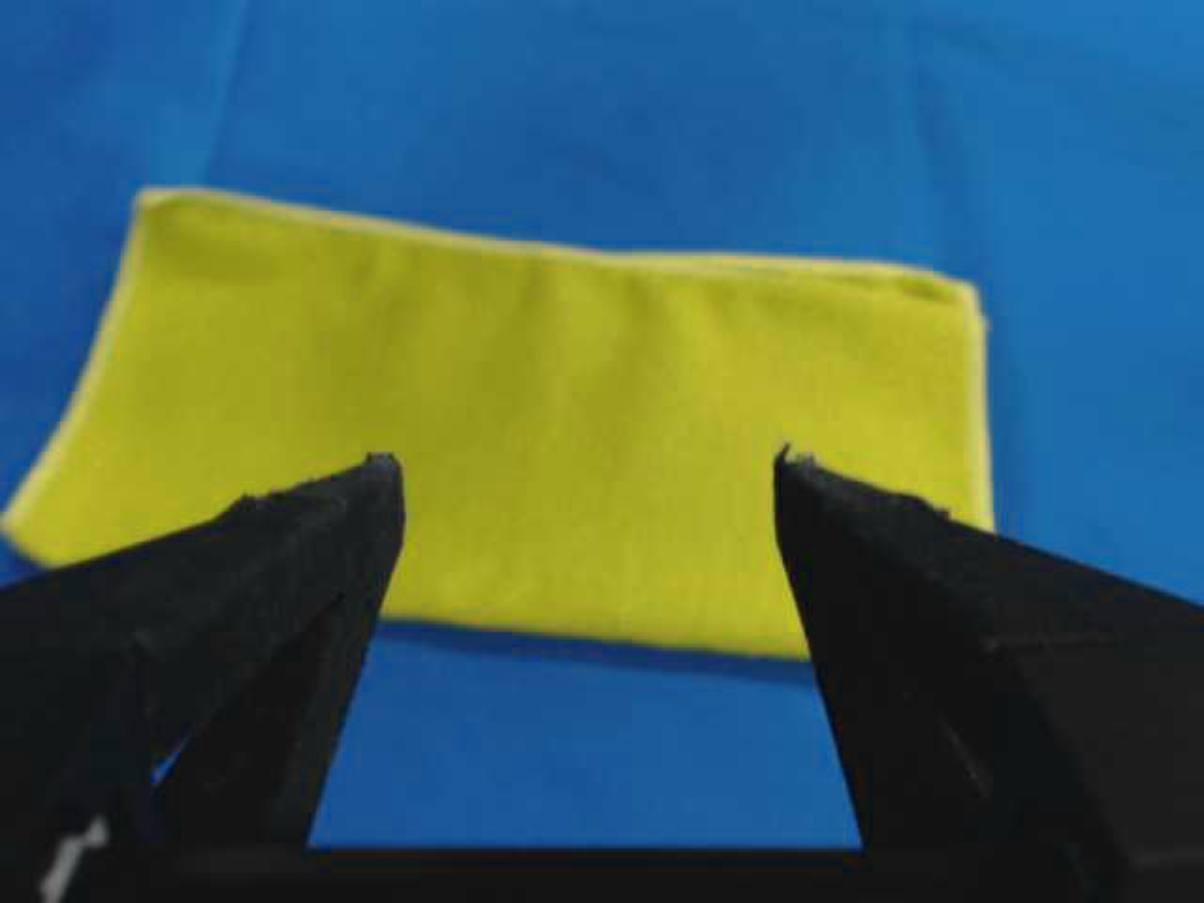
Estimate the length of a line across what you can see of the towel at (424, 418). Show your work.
Physical size ~ 28.3 cm
Edge pixels: (79, 381), (990, 480)
Size in pixels = sqrt((990 - 79)**2 + (480 - 381)**2) = 916 px
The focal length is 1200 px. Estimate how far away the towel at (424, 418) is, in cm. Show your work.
Distance from the camera = focal length * physical size / size in pixels = 1200 * 28.3 / 916 = 37.1 cm
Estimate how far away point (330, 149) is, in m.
0.422
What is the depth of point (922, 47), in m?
0.432
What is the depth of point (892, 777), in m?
0.117
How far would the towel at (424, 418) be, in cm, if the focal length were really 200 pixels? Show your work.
Distance from the camera = focal length * physical size / size in pixels = 200 * 28.3 / 916 = 6.2 cm
